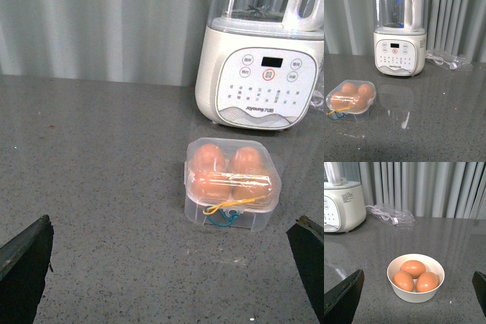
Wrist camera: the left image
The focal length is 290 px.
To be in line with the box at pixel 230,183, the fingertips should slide 0.08 meters to the right.
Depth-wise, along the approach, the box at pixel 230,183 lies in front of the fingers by 0.18 meters.
